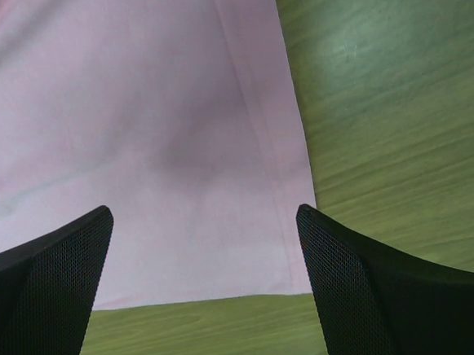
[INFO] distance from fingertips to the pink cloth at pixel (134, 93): 3 inches
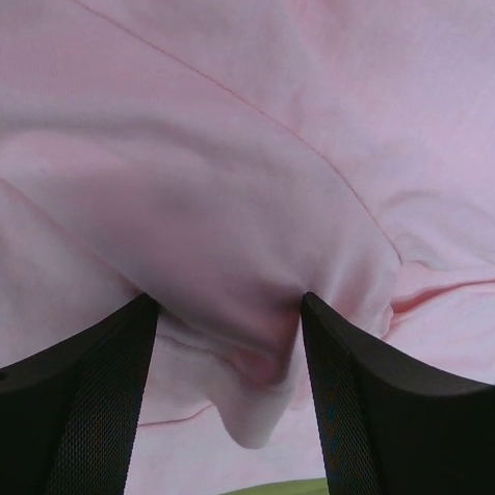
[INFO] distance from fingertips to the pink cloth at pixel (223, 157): 2 inches
